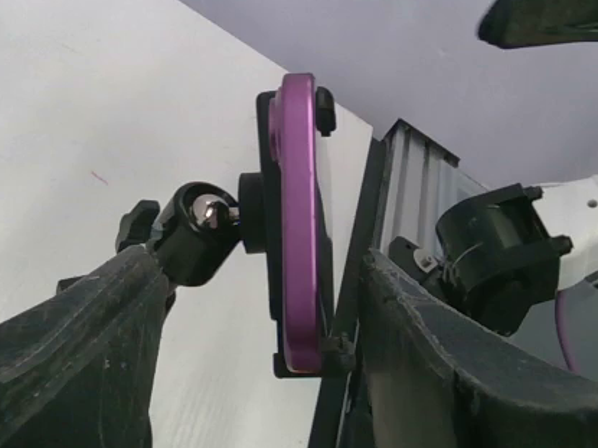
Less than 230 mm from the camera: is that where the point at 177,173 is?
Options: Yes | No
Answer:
No
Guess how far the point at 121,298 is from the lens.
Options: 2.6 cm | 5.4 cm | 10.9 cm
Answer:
10.9 cm
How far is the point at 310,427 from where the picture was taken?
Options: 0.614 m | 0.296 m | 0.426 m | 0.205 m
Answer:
0.426 m
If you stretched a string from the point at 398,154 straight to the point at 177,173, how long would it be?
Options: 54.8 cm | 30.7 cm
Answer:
30.7 cm
